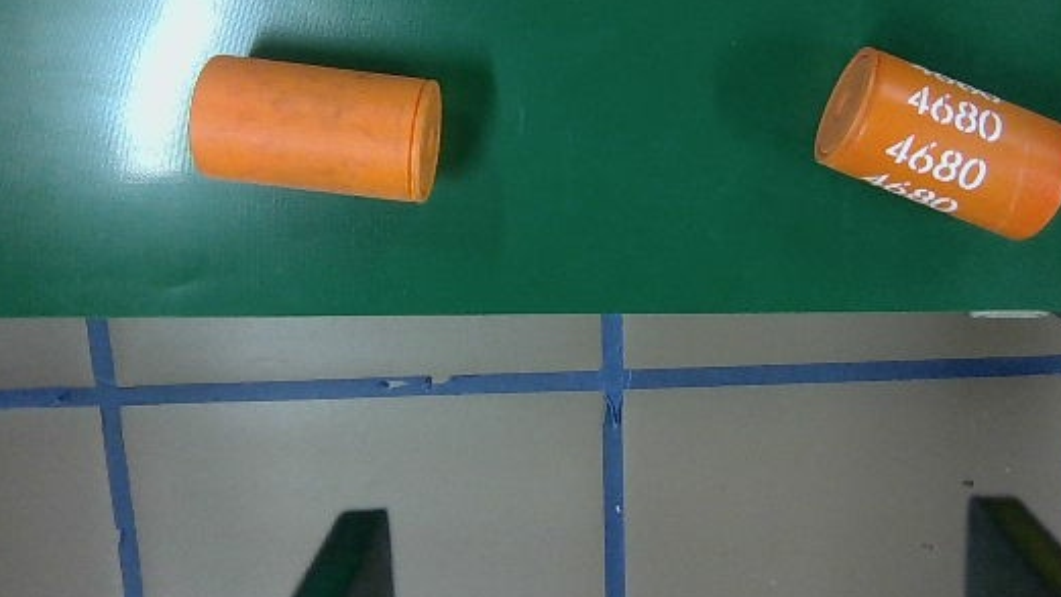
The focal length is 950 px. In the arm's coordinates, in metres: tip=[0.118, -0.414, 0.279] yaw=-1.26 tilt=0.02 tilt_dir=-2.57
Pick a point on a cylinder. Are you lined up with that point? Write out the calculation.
Cylinder: pixel (935, 141)
Going straight down, the gripper lands at: (631, 260)
Offset right in the image: about 0.106 m
Offset up in the image: about 0.047 m
Image right, in the arm's axes = (cos(yaw), sin(yaw)) = (cos(-1.26), sin(-1.26)) = (0.306, -0.952)
Image up, in the arm's axes = (-sin(yaw), cos(yaw)) = (0.952, 0.306)
Move = offset right * image right + offset up * image up = 0.106 * (0.306, -0.952) + 0.047 * (0.952, 0.306) = (0.077, -0.087) m
New position = tip + move = (0.118, -0.414) + (0.077, -0.087) = (0.195, -0.501) m
Length of the move = sqrt(0.077^2 + (-0.087)^2) = 0.116 m
Lined up (within 0.02 m)? 0.116 >= 0.02, so no
